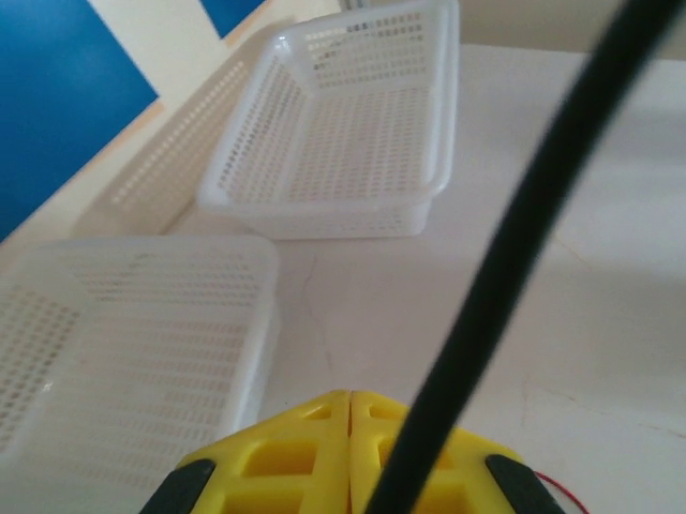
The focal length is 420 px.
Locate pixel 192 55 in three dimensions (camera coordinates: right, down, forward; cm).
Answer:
(-20.5, -27.2, 56.6)

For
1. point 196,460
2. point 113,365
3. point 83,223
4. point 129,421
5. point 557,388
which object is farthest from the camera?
point 83,223

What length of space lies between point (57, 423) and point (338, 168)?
43.6 cm

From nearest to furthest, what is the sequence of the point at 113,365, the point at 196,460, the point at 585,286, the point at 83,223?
the point at 196,460 → the point at 585,286 → the point at 113,365 → the point at 83,223

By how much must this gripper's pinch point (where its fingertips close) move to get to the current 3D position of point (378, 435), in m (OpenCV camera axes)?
(0.004, -0.005, -0.023)

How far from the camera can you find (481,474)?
5.9cm

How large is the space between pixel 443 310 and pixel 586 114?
0.38m

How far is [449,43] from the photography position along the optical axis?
47.3 centimetres

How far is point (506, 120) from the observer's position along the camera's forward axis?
523 millimetres

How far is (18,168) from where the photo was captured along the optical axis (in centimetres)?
45.3

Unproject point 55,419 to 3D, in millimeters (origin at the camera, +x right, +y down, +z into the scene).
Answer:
(-317, 179, 458)

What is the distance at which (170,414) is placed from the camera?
42.0 centimetres

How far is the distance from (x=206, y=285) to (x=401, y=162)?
27.5cm

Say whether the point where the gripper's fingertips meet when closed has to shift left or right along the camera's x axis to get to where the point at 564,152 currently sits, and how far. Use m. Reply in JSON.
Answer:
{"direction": "right", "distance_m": 0.019}

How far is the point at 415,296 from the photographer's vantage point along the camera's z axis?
0.42 m

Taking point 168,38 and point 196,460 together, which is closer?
point 196,460

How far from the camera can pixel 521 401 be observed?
345mm

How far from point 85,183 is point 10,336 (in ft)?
0.63

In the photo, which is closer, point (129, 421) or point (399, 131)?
point (129, 421)

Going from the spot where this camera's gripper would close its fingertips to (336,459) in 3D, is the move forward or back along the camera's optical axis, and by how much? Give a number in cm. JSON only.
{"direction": "back", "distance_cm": 3.0}

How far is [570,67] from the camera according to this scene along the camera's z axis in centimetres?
54.2

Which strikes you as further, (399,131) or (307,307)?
(399,131)

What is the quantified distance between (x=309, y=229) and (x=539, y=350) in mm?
258

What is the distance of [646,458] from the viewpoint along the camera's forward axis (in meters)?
0.30

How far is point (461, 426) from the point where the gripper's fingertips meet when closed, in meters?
0.29

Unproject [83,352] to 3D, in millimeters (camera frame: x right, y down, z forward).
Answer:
(-312, 116, 500)

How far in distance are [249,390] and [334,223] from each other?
7.85 inches
